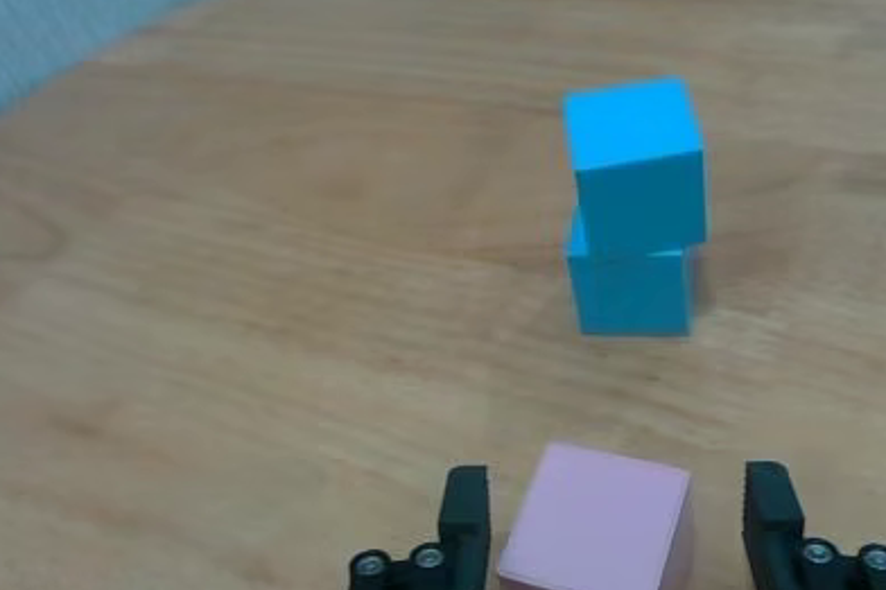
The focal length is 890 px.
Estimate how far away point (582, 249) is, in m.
0.22
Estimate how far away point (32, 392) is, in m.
0.26
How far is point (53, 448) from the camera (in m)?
0.24
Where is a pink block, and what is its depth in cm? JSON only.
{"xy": [595, 568], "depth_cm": 15.9}
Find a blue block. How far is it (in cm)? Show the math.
Position in the image: (633, 141)
Endpoints: (625, 86), (653, 251)
Apparent size = sqrt((653 - 625)^2 + (251 - 86)^2) = 167 px
Physical size ≈ 4.1 cm
Depth = focal length * physical size / apparent size = 890 * 4.1 / 167 = 21.9 cm
